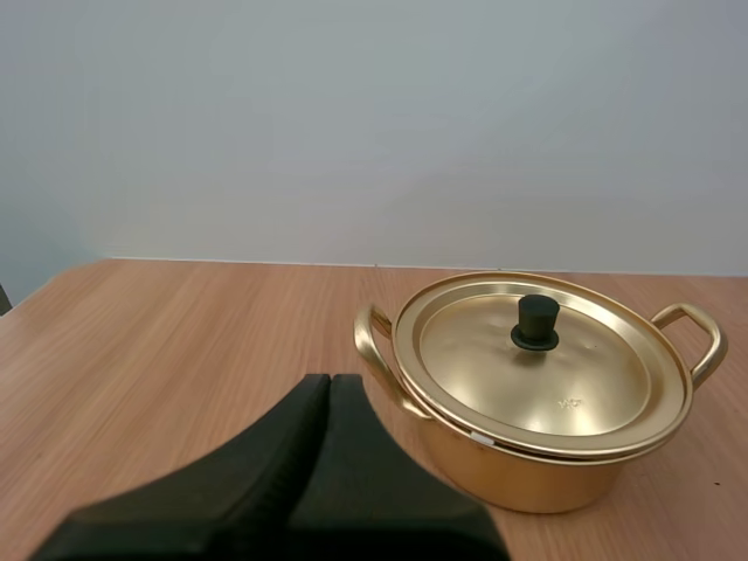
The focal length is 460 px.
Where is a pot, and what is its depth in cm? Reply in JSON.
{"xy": [535, 385], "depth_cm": 24.4}
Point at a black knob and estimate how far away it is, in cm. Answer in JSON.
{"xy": [533, 333], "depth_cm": 26.3}
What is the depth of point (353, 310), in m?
0.43
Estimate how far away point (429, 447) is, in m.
0.27
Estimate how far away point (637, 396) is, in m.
0.24
